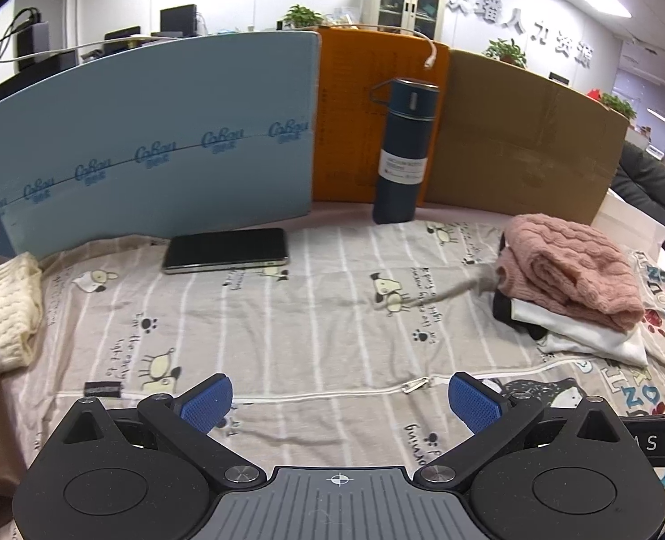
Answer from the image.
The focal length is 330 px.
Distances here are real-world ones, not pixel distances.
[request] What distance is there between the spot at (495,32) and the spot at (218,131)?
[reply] 464.6 centimeters
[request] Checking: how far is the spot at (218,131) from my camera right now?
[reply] 38.8 centimeters
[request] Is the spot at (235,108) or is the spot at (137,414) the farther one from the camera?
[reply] The spot at (235,108)
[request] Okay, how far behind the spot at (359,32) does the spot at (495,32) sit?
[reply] 275.7 centimeters
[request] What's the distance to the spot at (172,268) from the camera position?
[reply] 39.8 centimeters
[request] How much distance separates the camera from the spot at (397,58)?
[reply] 42.1 centimeters
